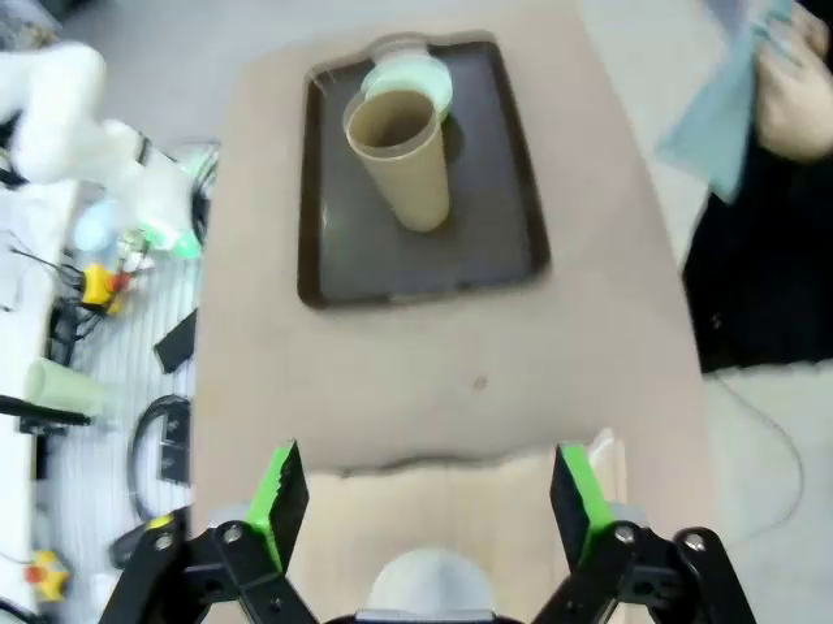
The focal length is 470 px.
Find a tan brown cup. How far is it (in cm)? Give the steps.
Location: (392, 129)
Opposite edges: (369, 173), (442, 144)
Apparent size = √((442 - 369)² + (173 - 144)²) = 79 px
Actual size ≈ 7.2 cm
Depth = focal length × actual size / apparent size = 470 × 7.2 / 79 = 42.8 cm
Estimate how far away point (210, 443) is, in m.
0.52
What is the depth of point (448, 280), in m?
0.52
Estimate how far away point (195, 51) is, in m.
2.12
